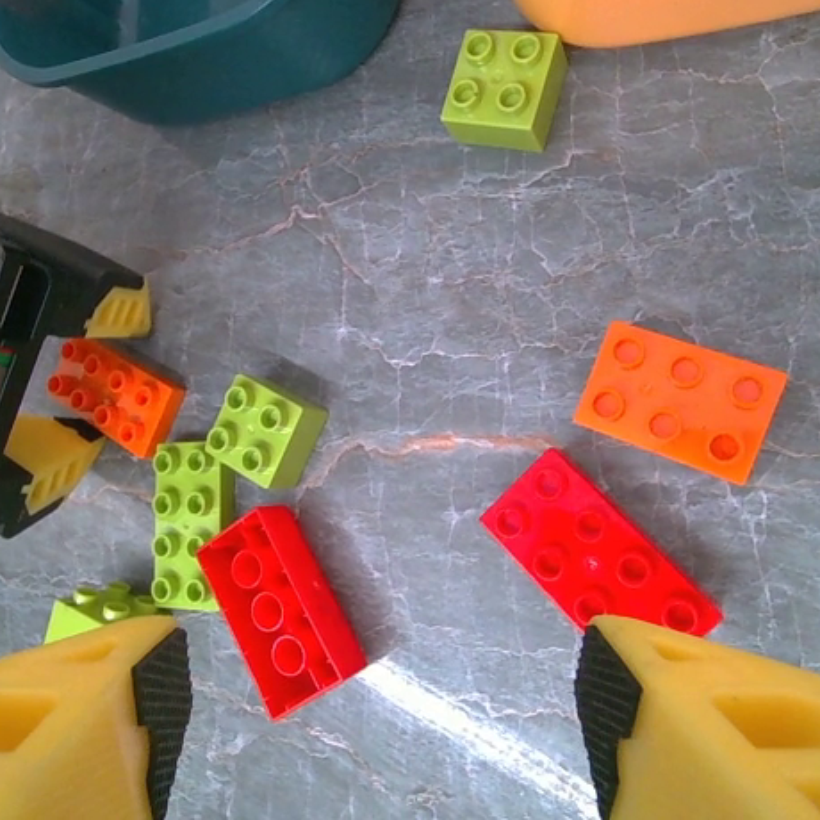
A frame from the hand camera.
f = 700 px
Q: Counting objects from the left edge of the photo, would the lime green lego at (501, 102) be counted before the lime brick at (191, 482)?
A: no
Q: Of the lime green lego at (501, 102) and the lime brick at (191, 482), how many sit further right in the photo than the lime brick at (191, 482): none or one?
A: one
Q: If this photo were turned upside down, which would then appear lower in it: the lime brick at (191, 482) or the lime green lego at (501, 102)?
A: the lime green lego
